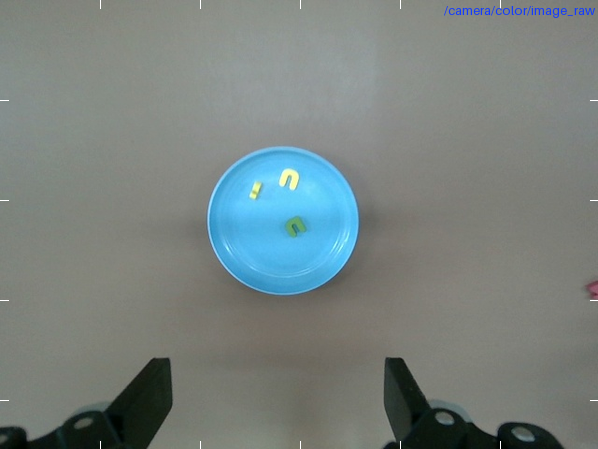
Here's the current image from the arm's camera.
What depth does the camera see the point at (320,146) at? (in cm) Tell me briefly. Looks like 47.6 centimetres.
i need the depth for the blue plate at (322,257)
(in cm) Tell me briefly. I'd estimate 50.1 centimetres.
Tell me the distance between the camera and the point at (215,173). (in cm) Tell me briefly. Maybe 48.3 centimetres.
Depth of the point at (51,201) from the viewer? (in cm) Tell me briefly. It's roughly 48.9 centimetres from the lens.
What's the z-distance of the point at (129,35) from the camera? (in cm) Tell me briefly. It's about 44.2 centimetres away.
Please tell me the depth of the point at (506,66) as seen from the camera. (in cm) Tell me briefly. Depth: 45.5 centimetres.
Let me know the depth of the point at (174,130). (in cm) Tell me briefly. About 46.9 centimetres from the camera.
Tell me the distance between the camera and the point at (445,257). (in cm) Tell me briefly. Depth: 51.3 centimetres.
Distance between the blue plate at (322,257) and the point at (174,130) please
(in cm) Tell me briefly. That's roughly 25.9 centimetres.
